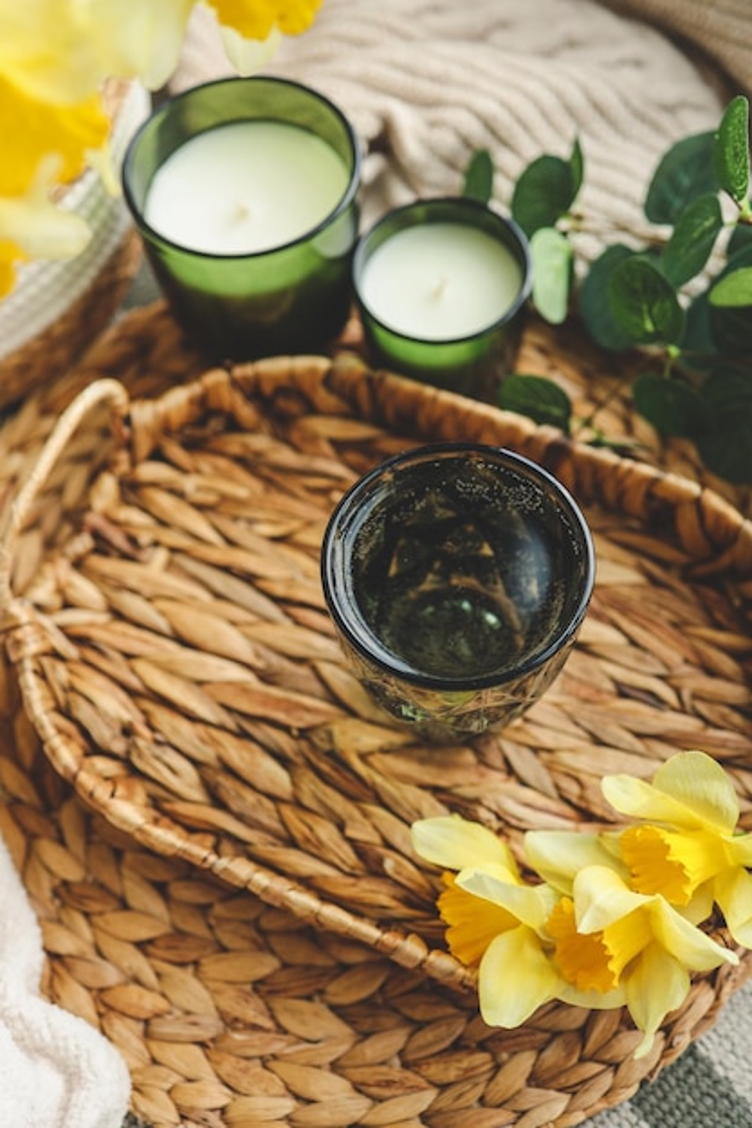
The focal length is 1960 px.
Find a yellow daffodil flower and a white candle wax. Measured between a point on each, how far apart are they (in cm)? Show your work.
Yellow daffodil flower: at (493, 918), depth: about 62.6 cm
White candle wax: at (246, 188), depth: about 77.4 cm
Difference in the image plane: about 27.7 cm
Depth difference = 77.4 - 62.6 = 14.8 cm
Straight-line distance = sqrt(difference in the image plane^2 + depth difference^2) = sqrt(27.7^2 + 14.8^2) = 31.4 cm
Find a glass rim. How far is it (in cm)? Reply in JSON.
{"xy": [376, 644], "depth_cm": 61.4}
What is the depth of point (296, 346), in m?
0.774
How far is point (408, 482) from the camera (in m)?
0.647
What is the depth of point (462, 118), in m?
0.829
